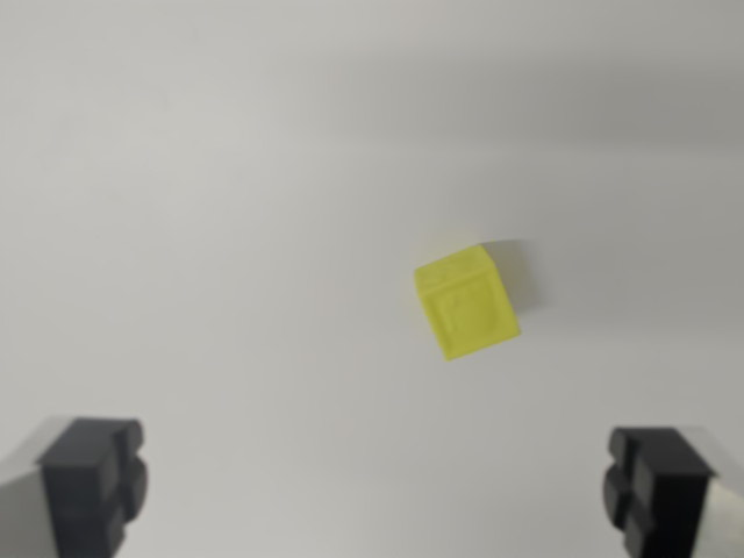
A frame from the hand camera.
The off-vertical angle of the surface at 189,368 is 90°.
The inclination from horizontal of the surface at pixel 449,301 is 3°.
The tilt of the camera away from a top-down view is 18°.
